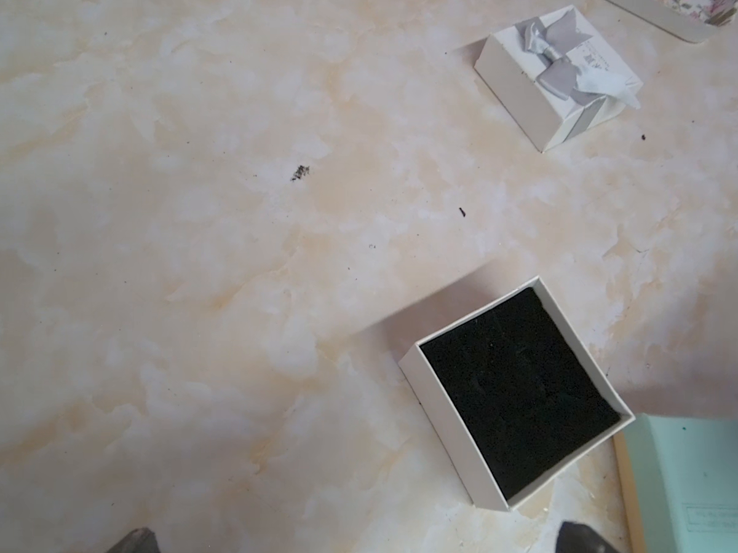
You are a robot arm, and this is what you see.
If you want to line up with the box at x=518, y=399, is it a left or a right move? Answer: right
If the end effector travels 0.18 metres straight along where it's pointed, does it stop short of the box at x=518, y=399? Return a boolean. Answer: false
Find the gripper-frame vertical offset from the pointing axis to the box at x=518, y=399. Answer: down 0.026 metres
